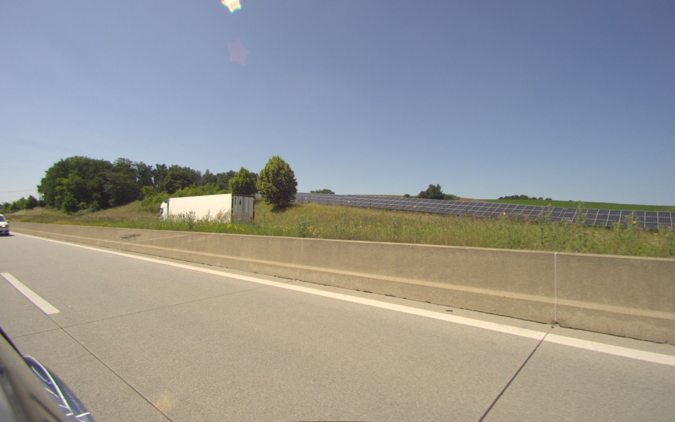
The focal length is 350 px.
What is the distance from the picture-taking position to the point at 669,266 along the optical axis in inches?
158

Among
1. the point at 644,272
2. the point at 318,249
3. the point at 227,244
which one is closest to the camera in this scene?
the point at 644,272

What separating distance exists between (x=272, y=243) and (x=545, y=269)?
5.84 m

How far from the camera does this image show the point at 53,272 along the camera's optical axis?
942cm

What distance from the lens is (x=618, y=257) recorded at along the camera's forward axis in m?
4.32

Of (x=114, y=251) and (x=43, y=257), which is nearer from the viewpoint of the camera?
(x=43, y=257)

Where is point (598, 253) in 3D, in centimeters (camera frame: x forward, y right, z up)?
(444, 336, -54)

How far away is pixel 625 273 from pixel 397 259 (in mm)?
3175

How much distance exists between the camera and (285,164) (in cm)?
5345

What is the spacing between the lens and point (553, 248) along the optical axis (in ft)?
16.8

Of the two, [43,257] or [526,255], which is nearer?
[526,255]

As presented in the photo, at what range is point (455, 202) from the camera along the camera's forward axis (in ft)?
176

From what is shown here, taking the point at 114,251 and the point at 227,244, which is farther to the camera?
the point at 114,251

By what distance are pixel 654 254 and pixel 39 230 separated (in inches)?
1384

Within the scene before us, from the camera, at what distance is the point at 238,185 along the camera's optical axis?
200ft

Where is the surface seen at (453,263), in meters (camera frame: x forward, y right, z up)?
(5.70, 1.97, -0.85)

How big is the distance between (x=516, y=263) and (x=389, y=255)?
213 centimetres

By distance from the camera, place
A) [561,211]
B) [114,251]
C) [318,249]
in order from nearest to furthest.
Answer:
[318,249] → [114,251] → [561,211]

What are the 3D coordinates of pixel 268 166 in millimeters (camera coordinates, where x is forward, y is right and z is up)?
(52835, -9557, 6371)

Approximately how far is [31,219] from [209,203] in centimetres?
1582

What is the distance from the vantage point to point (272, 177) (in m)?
51.6

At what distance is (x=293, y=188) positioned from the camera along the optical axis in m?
53.5

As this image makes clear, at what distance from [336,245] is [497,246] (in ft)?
10.3
